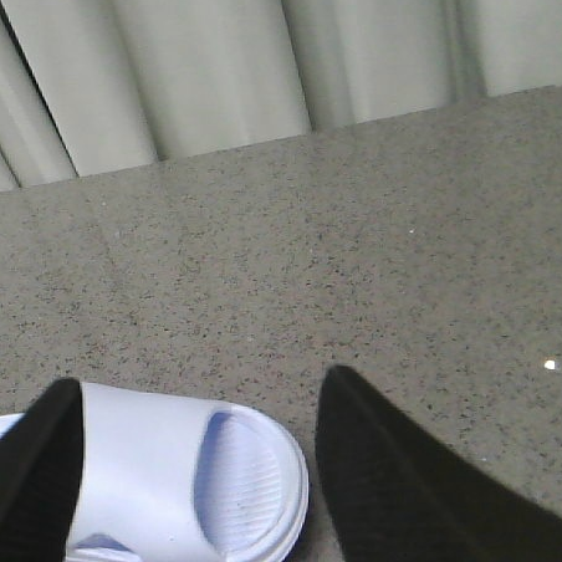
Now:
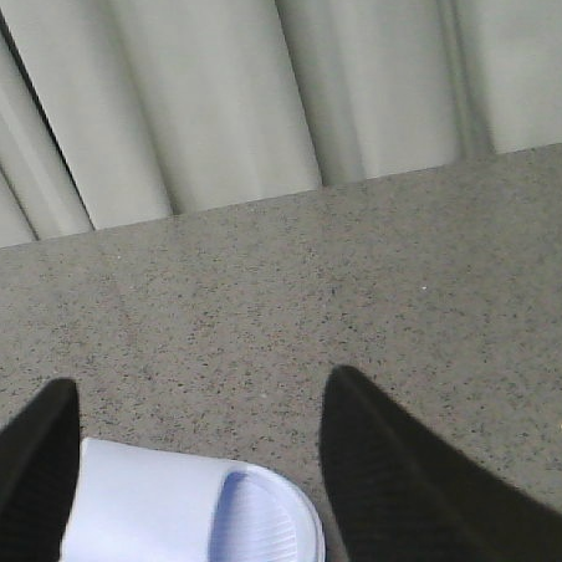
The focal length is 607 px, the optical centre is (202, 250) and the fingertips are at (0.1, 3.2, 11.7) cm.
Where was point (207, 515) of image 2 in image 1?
[192, 454]
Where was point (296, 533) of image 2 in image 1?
[280, 470]
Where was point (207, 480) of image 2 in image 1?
[192, 421]
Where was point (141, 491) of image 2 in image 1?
[126, 431]
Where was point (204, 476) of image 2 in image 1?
[190, 417]
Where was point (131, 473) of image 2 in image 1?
[116, 413]
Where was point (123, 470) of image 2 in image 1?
[108, 411]
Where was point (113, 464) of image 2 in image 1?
[100, 407]
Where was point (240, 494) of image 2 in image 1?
[225, 433]
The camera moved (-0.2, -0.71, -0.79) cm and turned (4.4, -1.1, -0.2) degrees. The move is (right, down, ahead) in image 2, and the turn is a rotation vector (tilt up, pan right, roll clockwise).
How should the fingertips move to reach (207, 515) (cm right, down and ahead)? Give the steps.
Same point in image 1: (192, 454)
Lens distortion: small
Without the rotation = (192, 454) rotated by (-4.4, 1.1, 0.2) degrees = (203, 507)
Shift in y = 507 - 515 = -8 px, too small to triangulate
Depth ≈ 28.8 cm
Right of the camera ≈ 0.2 cm
Down from the camera ≈ 12.4 cm
Offset = (right, down, depth) - fingertips = (0.2, 12.4, 28.8) - (0.1, 3.2, 11.7) = (0.1, 9.2, 17.1) cm
If I closed now, would that point be between the fingertips? no
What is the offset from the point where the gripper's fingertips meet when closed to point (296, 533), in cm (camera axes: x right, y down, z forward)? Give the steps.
Same point in image 1: (280, 470)
Lens distortion: small
Without the rotation = (280, 470) rotated by (-4.4, 1.1, 0.2) degrees = (294, 525)
Shift in y = 525 - 533 = -8 px, too small to triangulate
Depth ≈ 28.8 cm
Right of the camera = (x - centre x) · depth / focal length = (296 - 202) · 28.8 / 607 = 4.5 cm
Down from the camera = (y - centre y) · depth / focal length = (533 - 250) · 28.8 / 607 = 13.4 cm
Offset = (right, down, depth) - fingertips = (4.5, 13.4, 28.8) - (0.1, 3.2, 11.7) = (4.4, 10.2, 17.1) cm
If I closed now, would that point be between the fingertips? no
